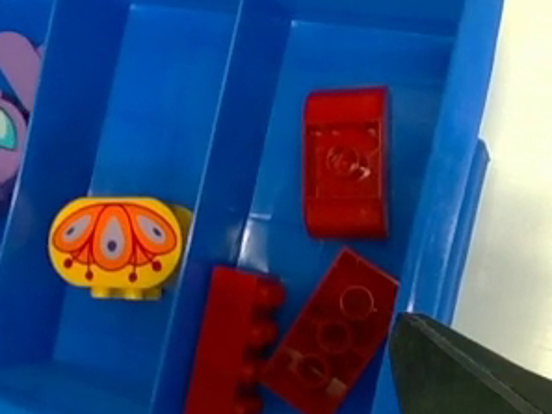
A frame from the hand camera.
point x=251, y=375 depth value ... 28.7 centimetres
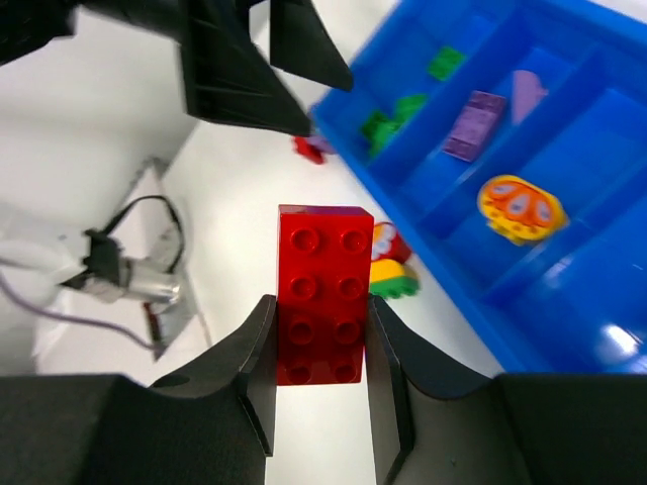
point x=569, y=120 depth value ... 31.6 centimetres
